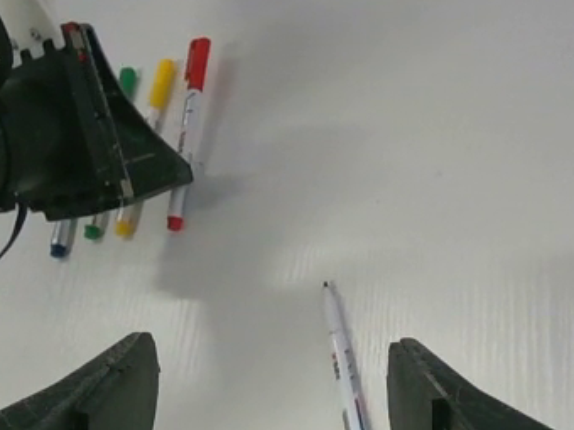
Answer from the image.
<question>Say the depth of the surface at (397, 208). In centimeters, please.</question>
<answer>It's roughly 38.1 cm from the lens.</answer>
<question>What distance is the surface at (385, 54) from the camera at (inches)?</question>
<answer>Maybe 17.1 in.</answer>
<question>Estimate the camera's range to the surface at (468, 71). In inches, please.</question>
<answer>I'd say 15.8 in.</answer>
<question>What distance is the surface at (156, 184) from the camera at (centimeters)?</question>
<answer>It's roughly 40.8 cm from the lens.</answer>
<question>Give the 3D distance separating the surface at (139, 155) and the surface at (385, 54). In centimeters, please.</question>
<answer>They're about 16.9 cm apart.</answer>
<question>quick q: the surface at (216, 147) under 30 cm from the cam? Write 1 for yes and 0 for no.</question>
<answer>0</answer>
